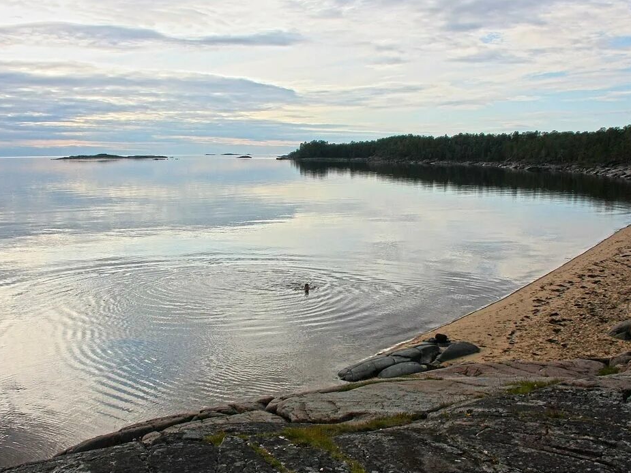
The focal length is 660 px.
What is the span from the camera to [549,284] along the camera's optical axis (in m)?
26.2

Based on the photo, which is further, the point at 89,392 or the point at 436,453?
the point at 89,392

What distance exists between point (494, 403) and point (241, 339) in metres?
10.7

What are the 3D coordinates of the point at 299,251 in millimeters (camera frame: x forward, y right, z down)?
(33488, -847, 795)

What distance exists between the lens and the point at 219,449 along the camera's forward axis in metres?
7.69

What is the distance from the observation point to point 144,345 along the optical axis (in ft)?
59.4

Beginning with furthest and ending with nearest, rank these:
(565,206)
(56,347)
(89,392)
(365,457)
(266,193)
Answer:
(266,193) > (565,206) > (56,347) > (89,392) > (365,457)

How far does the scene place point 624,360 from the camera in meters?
14.3

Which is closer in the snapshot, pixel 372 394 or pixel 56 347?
pixel 372 394

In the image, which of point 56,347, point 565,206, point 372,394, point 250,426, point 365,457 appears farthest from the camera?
point 565,206

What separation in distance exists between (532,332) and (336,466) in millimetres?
13491

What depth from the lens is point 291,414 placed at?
1011 cm

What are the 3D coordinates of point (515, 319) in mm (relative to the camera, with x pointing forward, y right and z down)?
(20815, 6283, 2641)

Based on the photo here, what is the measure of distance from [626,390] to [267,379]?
8.68 m

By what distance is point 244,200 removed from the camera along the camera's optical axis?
6684cm

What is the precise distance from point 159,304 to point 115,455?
49.3ft

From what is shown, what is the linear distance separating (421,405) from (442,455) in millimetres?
2470

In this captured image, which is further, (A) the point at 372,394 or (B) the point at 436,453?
(A) the point at 372,394

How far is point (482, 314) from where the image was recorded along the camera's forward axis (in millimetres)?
22024

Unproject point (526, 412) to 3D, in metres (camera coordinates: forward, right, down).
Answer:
(8.73, 2.79, 2.33)

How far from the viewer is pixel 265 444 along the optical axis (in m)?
7.85

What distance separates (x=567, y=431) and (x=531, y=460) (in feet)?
3.39

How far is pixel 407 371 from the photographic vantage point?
15459 millimetres
